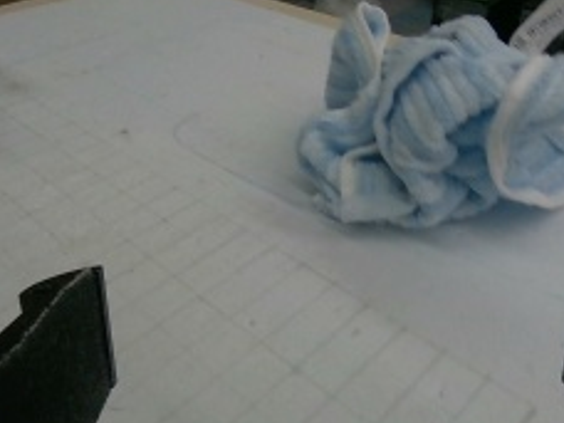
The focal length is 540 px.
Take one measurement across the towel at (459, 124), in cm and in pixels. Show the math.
Actual size ≈ 10.3 cm
Edges: (448, 218), (472, 17)
Apparent size = √((472 - 448)² + (218 - 17)²) = 202 px
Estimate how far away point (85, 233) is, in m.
0.28
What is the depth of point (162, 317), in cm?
23.5
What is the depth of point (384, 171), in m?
0.27
